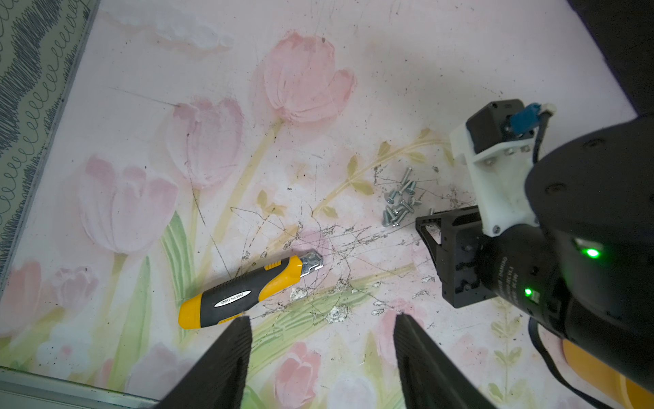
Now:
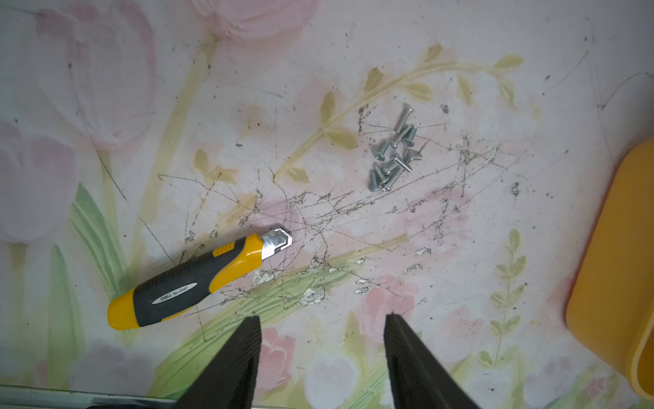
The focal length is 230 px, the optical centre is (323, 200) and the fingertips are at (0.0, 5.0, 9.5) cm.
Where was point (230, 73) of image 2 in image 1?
[288, 142]
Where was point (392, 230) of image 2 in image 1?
[401, 259]
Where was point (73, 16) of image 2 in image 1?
[197, 107]
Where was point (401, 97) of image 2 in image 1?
[404, 160]
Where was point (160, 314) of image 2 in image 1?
[219, 316]
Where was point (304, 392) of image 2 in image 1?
out of view
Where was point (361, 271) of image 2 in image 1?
[378, 294]
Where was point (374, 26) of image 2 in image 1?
[384, 116]
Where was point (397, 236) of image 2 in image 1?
[406, 264]
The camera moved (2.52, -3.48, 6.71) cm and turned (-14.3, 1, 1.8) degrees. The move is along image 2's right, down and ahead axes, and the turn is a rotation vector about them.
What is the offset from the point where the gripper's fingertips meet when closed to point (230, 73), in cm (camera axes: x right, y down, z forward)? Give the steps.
Same point in image 1: (288, 142)
Lens distortion: small
Corrected for the turn = (288, 142) rotated by (14.3, -1, -1.8) degrees = (277, 76)
Shift in x = 277 − 230 = 47 px
Pixels from centre = 277 − 323 = -46 px
Depth = (focal length × move right − pixels from centre × move ahead) ÷ shift = (230 × 2.52 − (-46) × 6.71) ÷ 47 = (579.6 − (-308.66)) ÷ 47 = 888.26 ÷ 47 = 18.9 cm
Right of the camera ≈ -7.6 cm
Down from the camera ≈ -9.7 cm
Offset = (right, down, depth) − fingertips = (-7.6, -9.7, 18.9) − (0.0, 5.0, 9.5) = (-7.6, -14.7, 9.4) cm
Would the fingertips close on that exact spot? no
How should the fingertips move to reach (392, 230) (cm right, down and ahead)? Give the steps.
Same point in image 1: (401, 259)
Lens distortion: small, but non-square pixels can throw off triangulation
Depth by eye ≈ 22.6 cm
Right of the camera = (x − centre x) × depth ÷ focal length = (392 − 323) × 22.6 ÷ 230 = 6.8 cm
Down from the camera = (y − centre y) × depth ÷ focal length = (230 − 200) × 22.6 ÷ 230 = 2.9 cm
Offset = (right, down, depth) − fingertips = (6.8, 2.9, 22.6) − (0.0, 5.0, 9.5) = (6.8, -2.1, 13.1) cm
Would the fingertips close on that exact spot? no
